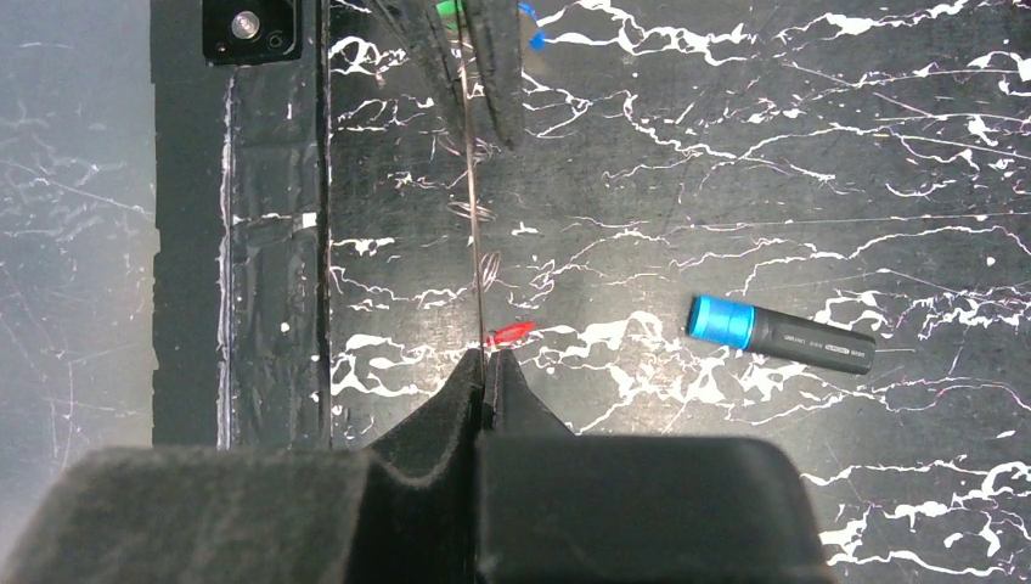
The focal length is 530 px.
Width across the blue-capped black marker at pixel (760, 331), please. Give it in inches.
In reality, the blue-capped black marker at pixel (760, 331) is 1.0 inches wide.
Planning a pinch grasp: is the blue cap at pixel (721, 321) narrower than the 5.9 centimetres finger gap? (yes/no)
Yes.
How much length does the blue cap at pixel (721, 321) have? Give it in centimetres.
The maximum extent of the blue cap at pixel (721, 321) is roughly 3.6 centimetres.
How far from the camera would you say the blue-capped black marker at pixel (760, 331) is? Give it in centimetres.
Along the camera's viewing axis, the blue-capped black marker at pixel (760, 331) is 30.7 centimetres out.
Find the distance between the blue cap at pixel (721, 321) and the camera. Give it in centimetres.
The z-distance from the camera to the blue cap at pixel (721, 321) is 31.0 centimetres.
